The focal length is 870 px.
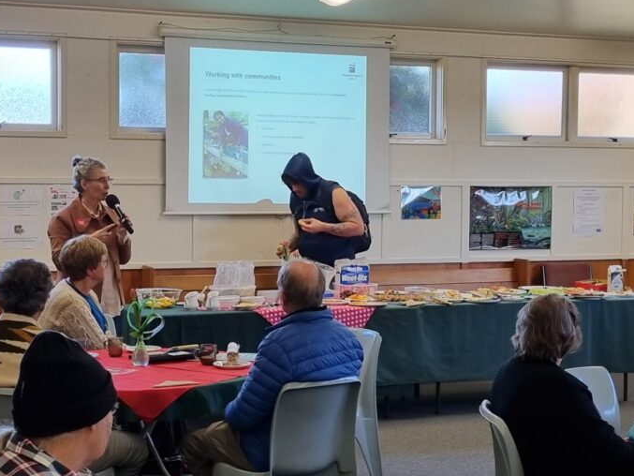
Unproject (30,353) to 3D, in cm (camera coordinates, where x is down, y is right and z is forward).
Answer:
(25, -61, 187)

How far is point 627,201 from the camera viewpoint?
8619mm

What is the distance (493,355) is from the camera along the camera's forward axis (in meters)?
6.35

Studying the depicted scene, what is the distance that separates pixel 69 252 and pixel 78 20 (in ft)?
12.4

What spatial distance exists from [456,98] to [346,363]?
4.99m

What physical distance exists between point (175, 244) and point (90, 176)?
2.17m

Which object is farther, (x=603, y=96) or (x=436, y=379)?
(x=603, y=96)

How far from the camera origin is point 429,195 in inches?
321

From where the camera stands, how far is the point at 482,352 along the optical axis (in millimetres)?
6319

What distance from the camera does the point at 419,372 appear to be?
6158mm

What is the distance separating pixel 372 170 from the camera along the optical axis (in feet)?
26.1

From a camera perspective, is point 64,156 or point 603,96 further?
point 603,96

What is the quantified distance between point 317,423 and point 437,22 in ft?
17.3

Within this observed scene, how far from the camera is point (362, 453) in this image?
14.5 ft

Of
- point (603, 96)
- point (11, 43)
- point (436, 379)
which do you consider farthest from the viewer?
point (603, 96)

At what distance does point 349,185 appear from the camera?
26.0ft

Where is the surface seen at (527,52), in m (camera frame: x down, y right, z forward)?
(-1.80, 2.05, 8.34)

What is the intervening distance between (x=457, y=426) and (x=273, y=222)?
267 cm

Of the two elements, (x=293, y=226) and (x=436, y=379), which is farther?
(x=293, y=226)

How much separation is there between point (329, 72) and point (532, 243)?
8.50ft

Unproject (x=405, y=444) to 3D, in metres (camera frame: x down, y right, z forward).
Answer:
(1.34, 0.58, 5.58)

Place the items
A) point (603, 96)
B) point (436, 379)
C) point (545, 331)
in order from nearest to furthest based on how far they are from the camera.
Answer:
point (545, 331) < point (436, 379) < point (603, 96)

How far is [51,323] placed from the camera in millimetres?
4063
